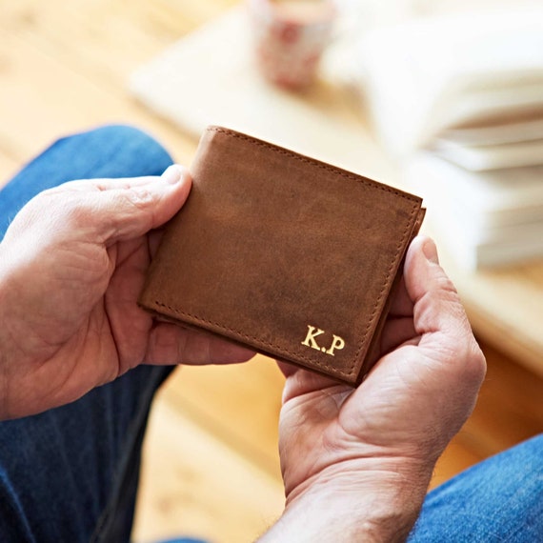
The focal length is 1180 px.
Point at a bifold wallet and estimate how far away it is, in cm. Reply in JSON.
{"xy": [284, 254], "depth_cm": 55.9}
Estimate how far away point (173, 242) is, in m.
0.563
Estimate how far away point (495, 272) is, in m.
0.709
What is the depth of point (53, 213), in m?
0.565
